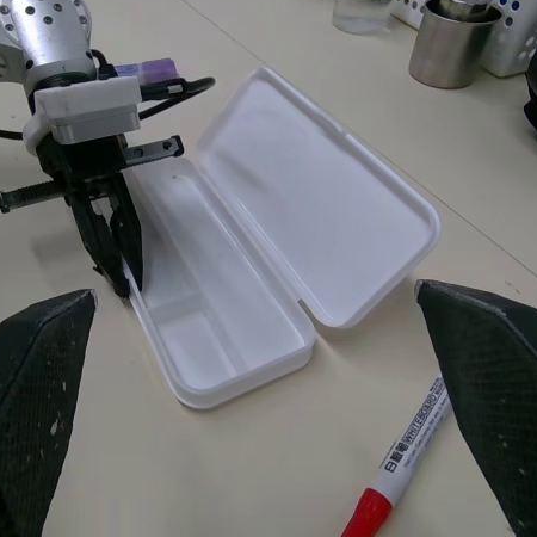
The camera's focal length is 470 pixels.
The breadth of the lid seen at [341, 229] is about 9.6 centimeters.
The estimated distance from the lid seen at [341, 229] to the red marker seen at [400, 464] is 12.9 centimeters.
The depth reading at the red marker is 23.0 centimeters.
